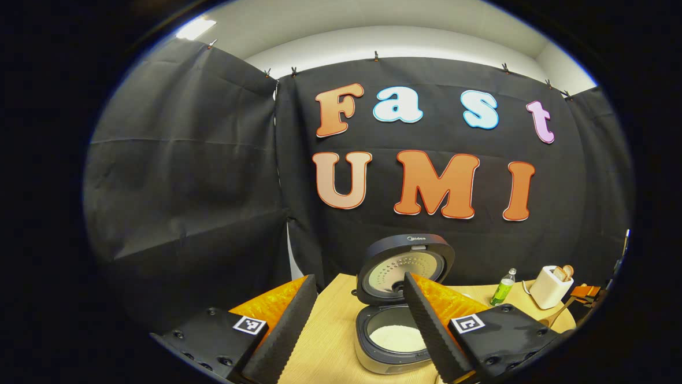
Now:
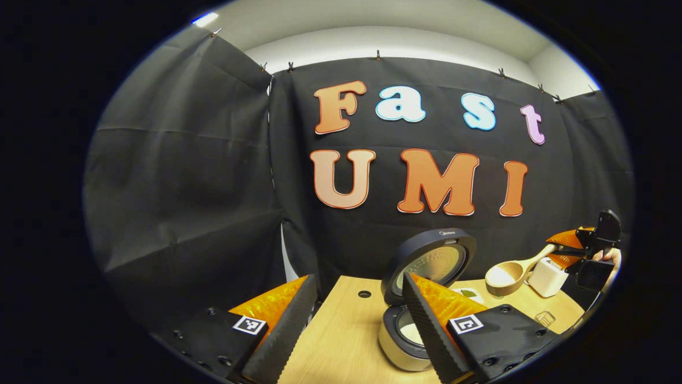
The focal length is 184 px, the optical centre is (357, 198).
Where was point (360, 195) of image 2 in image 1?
[358, 196]
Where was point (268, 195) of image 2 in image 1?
[274, 195]
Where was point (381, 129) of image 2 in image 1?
[378, 131]
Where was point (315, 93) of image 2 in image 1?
[316, 97]
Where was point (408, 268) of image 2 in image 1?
[378, 271]
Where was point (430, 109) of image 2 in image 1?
[428, 109]
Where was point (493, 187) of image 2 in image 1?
[496, 189]
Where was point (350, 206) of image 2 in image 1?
[349, 206]
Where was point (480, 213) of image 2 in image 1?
[480, 216]
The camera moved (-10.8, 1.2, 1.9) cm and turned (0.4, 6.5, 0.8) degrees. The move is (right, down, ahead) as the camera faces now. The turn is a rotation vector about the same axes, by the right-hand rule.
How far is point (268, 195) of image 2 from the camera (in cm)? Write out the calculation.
In image 1: (274, 195)
Lens distortion: too large to triangulate
Estimated depth ≈ 91.4 cm
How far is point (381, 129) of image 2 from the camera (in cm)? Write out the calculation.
In image 1: (378, 131)
Lens distortion: too large to triangulate
Estimated depth ≈ 80.2 cm
